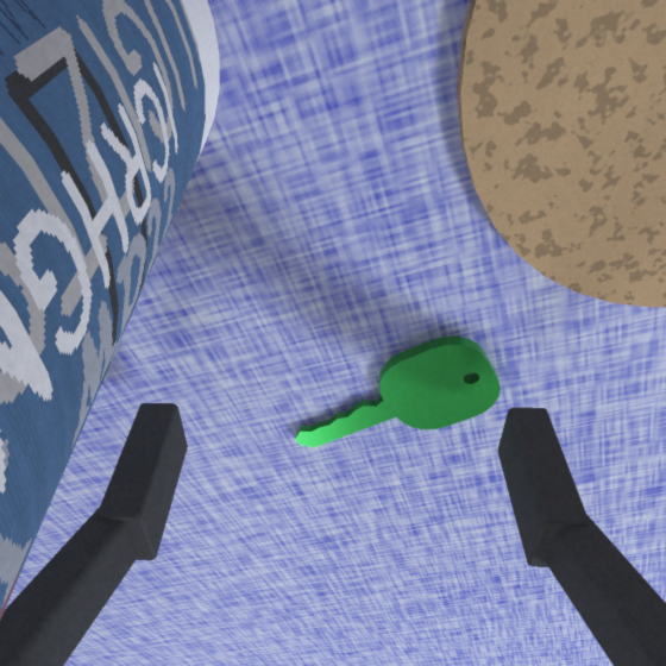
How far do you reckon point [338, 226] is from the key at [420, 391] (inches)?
About 2.0 in

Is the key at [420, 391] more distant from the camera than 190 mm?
No

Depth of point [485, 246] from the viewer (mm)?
About 120 mm

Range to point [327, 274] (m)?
About 0.124 m

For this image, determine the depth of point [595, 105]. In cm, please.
About 9.7 cm

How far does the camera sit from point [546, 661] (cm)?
About 26.7 cm

